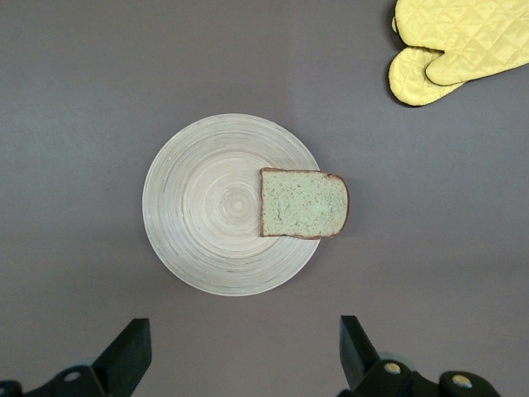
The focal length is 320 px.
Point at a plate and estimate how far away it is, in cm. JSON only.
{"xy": [202, 182], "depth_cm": 54.5}
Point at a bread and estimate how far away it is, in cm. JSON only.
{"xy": [303, 203], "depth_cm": 51.0}
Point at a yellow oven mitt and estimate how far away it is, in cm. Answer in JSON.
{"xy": [482, 35], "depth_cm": 52.0}
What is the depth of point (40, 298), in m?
0.57
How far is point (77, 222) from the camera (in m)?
0.56
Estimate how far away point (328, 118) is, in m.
0.55
